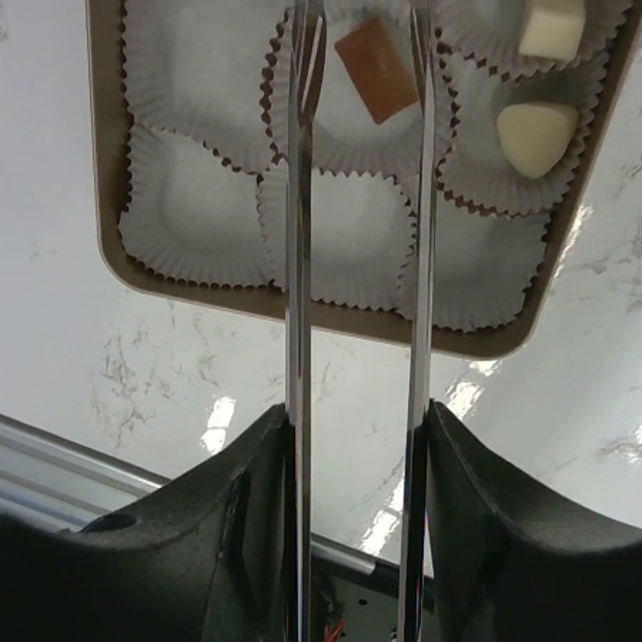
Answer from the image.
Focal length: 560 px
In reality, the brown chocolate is 2.0 centimeters wide.
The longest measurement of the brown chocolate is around 3.4 centimeters.
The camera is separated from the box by 25.2 centimeters.
